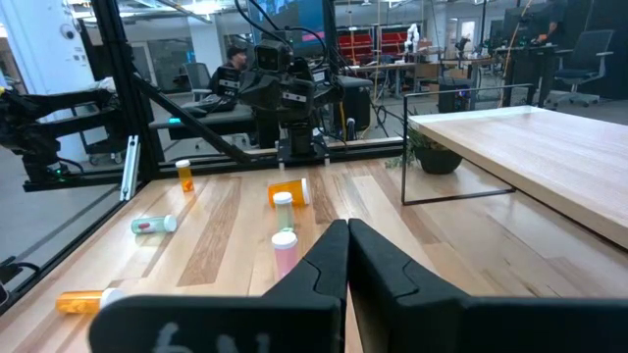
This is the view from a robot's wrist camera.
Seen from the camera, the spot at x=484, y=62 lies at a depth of 4337 mm.
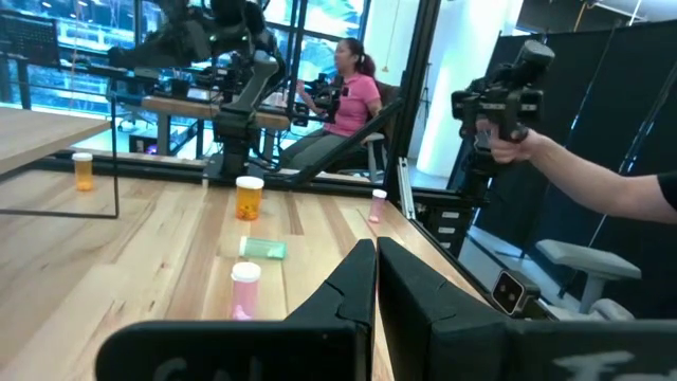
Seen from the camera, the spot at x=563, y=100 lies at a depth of 2517 mm.
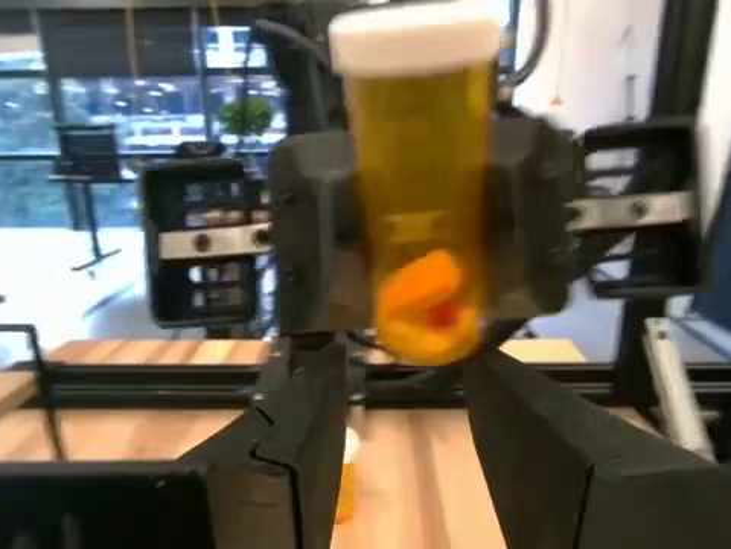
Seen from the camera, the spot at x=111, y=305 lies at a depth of 3081 mm.
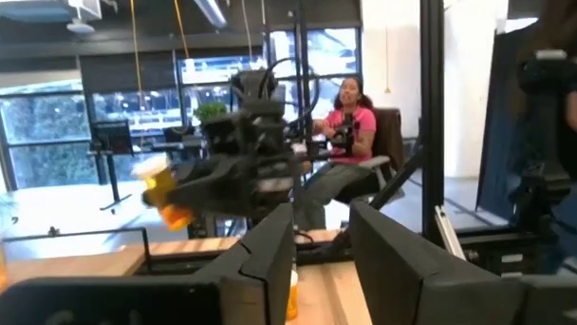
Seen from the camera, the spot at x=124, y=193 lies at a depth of 4192 mm.
